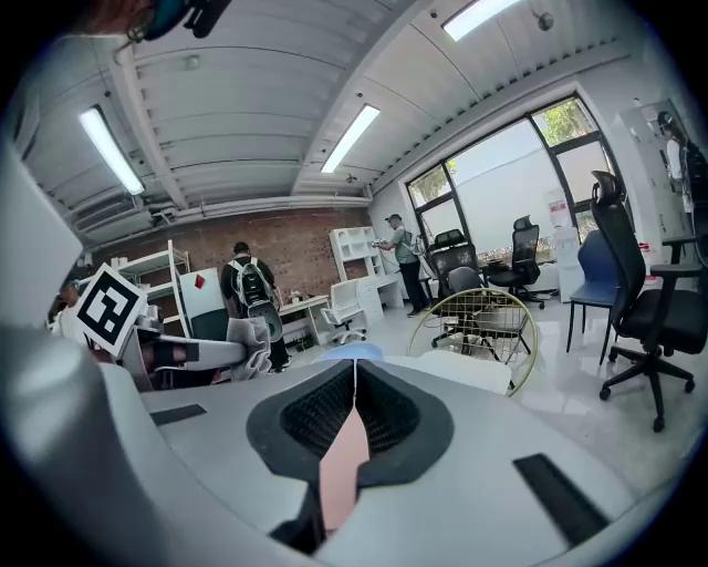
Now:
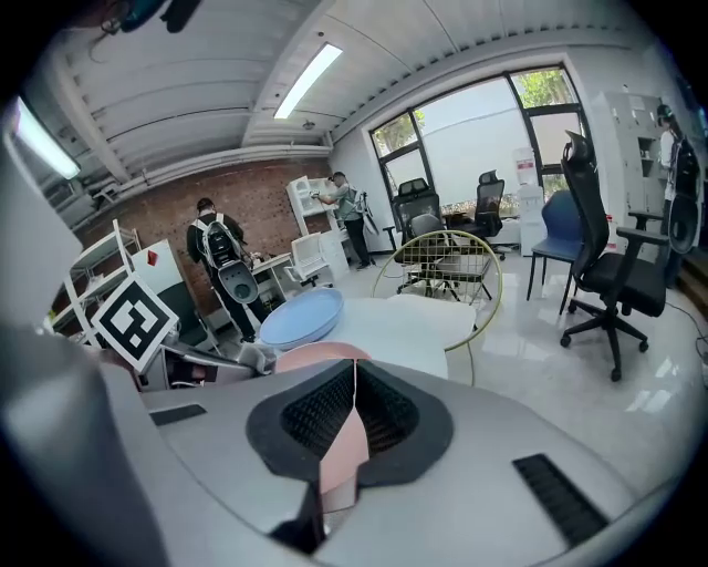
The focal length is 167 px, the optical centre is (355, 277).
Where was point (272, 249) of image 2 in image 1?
[311, 290]
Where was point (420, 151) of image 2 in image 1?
[454, 200]
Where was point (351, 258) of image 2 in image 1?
[386, 304]
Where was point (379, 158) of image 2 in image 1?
[416, 209]
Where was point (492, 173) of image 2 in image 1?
[526, 218]
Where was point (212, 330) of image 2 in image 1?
hidden
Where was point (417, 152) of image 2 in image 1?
[451, 202]
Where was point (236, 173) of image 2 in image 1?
[284, 217]
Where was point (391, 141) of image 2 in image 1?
[425, 191]
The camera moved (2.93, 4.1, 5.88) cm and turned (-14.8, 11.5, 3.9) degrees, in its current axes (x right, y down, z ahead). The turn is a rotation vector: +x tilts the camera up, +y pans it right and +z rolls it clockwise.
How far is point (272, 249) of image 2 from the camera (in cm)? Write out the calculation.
Match in image 1: (311, 290)
Lens distortion: small
With the camera's turn undone = (311, 290) rotated by (14.8, -11.5, -3.9) degrees = (271, 250)
Parallax in x = 271 - 272 = -1 px, too small to triangulate
Depth ≈ 274.8 cm
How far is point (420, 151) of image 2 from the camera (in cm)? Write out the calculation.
Match in image 1: (454, 200)
Lens distortion: too large to triangulate
Depth ≈ 230.2 cm
